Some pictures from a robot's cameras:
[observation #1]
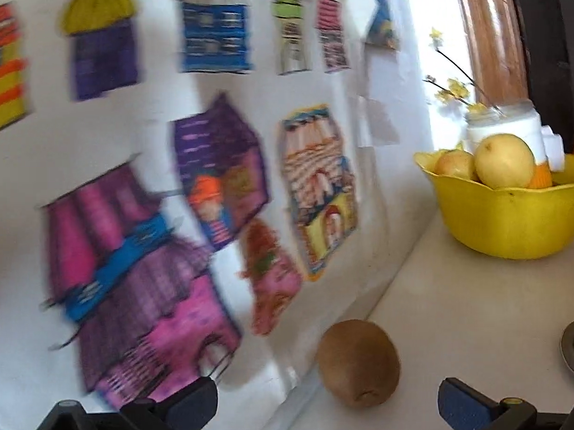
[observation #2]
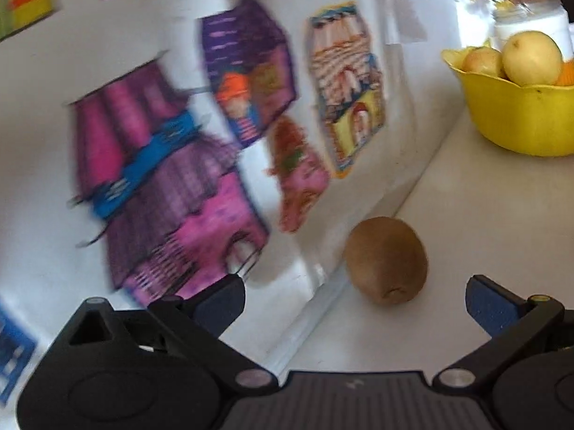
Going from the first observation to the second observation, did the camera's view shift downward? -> yes
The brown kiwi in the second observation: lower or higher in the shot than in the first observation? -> higher
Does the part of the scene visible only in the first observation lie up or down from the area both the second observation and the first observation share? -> up
